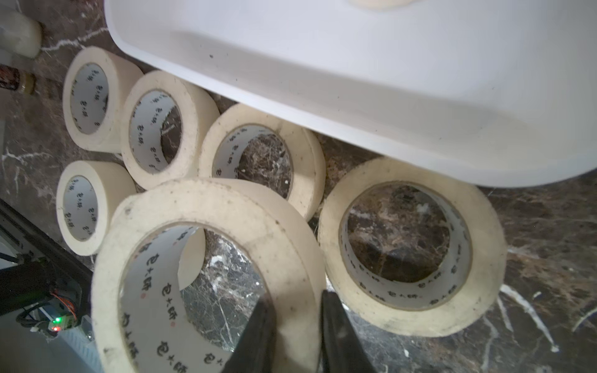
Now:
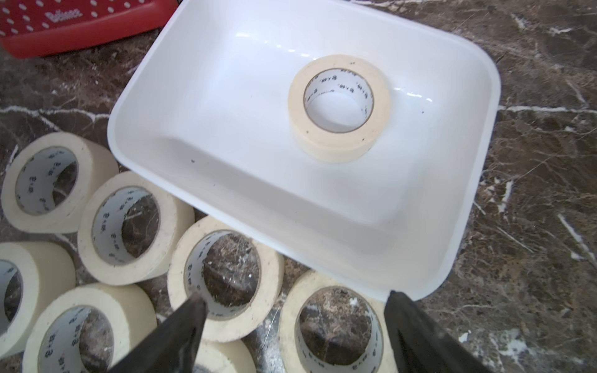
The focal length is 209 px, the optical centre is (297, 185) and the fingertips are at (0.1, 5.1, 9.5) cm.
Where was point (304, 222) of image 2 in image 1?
[352, 108]
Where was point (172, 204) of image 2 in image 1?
[191, 102]
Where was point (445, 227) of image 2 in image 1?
out of view
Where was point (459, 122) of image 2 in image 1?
out of view
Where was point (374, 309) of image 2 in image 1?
[458, 209]
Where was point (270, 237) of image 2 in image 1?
[302, 112]
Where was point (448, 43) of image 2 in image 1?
out of view
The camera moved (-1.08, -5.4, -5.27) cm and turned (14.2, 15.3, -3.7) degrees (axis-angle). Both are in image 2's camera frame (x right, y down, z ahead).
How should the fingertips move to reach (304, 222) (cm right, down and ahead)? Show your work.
Match in image 1: (352, 108)
Lens distortion: small, but non-square pixels can throw off triangulation
Depth: about 24.7 cm
Right of the camera: about 0.9 cm
Down from the camera: about 4.1 cm
Offset = (right, down, depth) - fingertips = (0.9, 4.1, 24.7) - (0.1, 5.1, 9.5) = (0.8, -1.0, 15.2) cm
Between the fingers? no
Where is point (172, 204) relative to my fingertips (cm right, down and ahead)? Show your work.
Match in image 1: (191, 102)
Lens distortion: small, but non-square pixels can throw off triangulation
Depth: about 23.1 cm
Right of the camera = (x - centre x) * depth / focal length = (172 - 297) * 23.1 / 209 = -13.8 cm
Down from the camera = (y - centre y) * depth / focal length = (204 - 185) * 23.1 / 209 = 2.1 cm
Offset = (right, down, depth) - fingertips = (-13.8, 2.1, 23.1) - (0.1, 5.1, 9.5) = (-13.9, -3.0, 13.6) cm
Between the fingers? no
